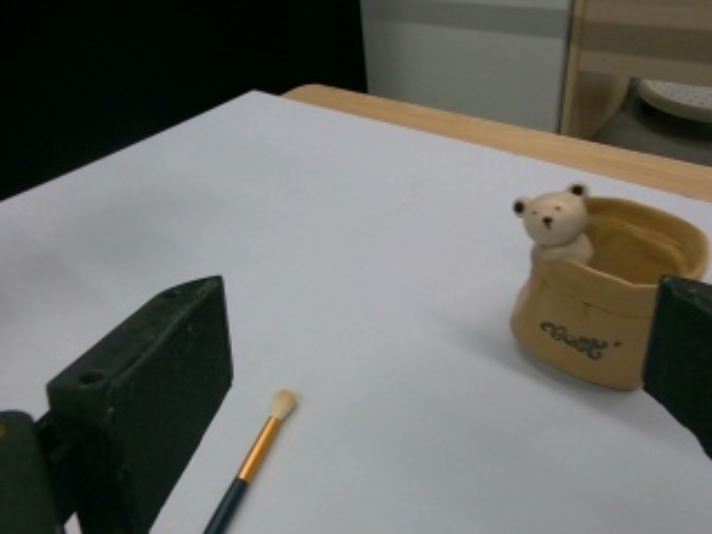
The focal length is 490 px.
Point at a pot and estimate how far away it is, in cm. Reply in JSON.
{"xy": [599, 297], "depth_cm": 21.9}
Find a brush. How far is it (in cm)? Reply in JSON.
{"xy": [248, 461], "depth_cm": 23.6}
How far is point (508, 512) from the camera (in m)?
0.209
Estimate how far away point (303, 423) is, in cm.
25.4
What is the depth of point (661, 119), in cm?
181.0
